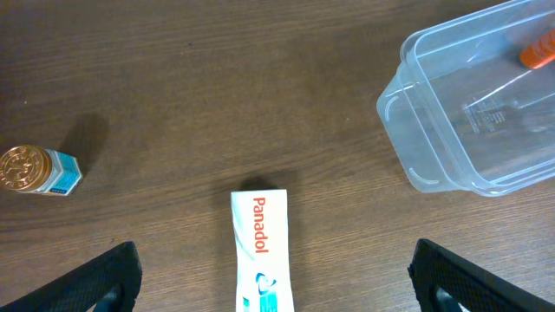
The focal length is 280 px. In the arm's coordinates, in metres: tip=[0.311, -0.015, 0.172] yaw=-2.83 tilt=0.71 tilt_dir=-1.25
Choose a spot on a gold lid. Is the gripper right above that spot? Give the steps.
Gold lid: at (26, 161)
Where the gripper would land: (277, 240)
Offset right in the image ≈ -0.210 m
Offset up in the image ≈ 0.060 m
Image right, in the arm's axes = (cos(yaw), sin(yaw)) = (cos(-2.83), sin(-2.83)) = (-0.952, -0.307)
Image up, in the arm's axes = (-sin(yaw), cos(yaw)) = (0.307, -0.952)
Move = offset right × image right + offset up × image up = -0.210 × (-0.952, -0.307) + 0.060 × (0.307, -0.952) = (0.218, 0.007) m
Target = tip + move = (0.311, -0.015) + (0.218, 0.007) = (0.529, -0.008) m
Length of the move = √(0.218² + 0.007²) = 0.218 m
Lined up (within 0.02 m)? 0.218 ≥ 0.02, so no
